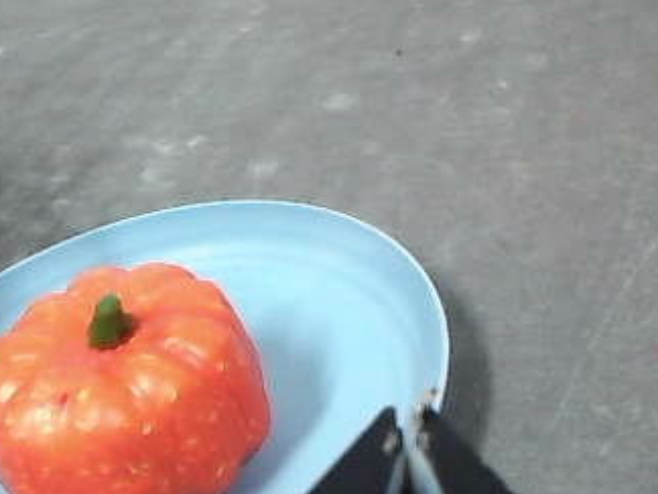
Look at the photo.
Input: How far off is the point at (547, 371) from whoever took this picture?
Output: 28.7 cm.
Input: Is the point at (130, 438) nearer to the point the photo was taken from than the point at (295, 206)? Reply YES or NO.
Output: YES.
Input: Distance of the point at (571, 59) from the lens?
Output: 44.8 cm.
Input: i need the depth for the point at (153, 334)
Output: 25.5 cm.
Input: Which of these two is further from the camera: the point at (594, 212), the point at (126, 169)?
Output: The point at (126, 169).
